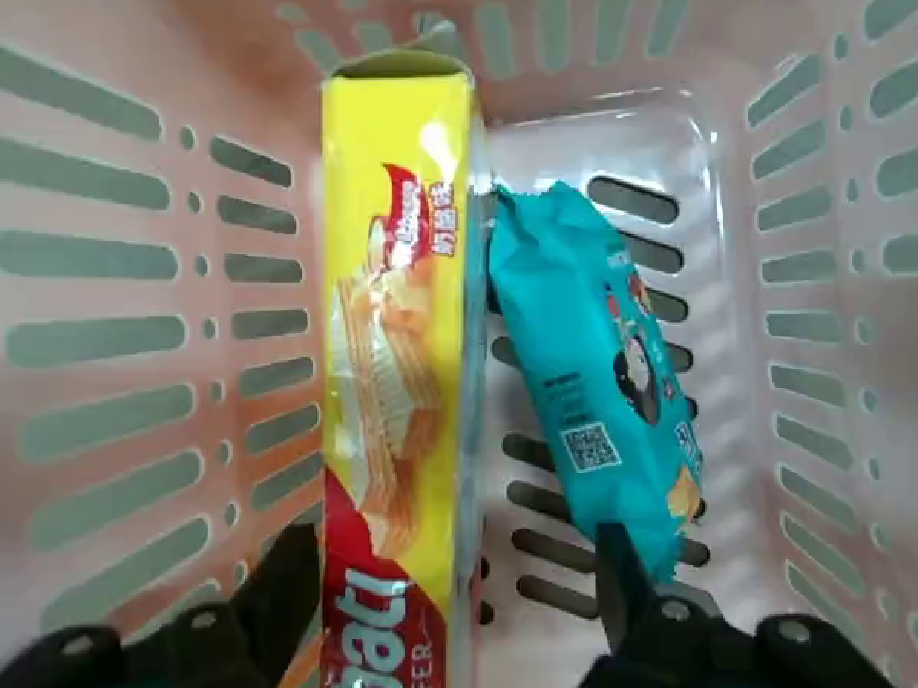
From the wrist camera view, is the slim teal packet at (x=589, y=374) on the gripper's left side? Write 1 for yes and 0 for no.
0

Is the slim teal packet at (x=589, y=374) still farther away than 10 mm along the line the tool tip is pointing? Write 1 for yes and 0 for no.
1

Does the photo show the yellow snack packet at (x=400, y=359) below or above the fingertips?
above

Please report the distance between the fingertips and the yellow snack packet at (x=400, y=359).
about 2.3 in

